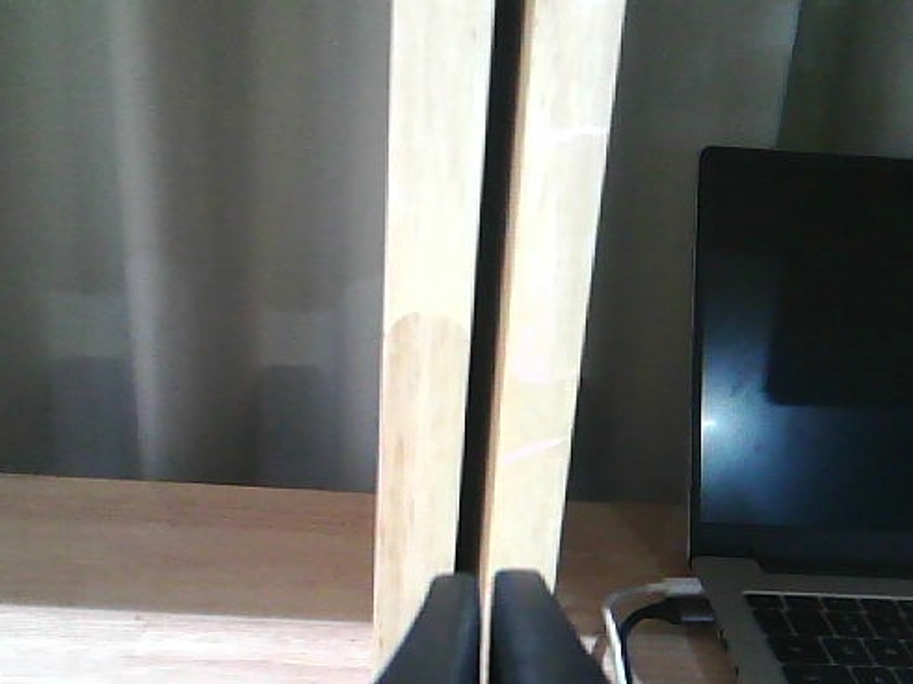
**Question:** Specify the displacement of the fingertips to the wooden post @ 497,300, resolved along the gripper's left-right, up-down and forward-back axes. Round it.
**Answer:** 0 cm to the right; 2 cm up; 9 cm forward.

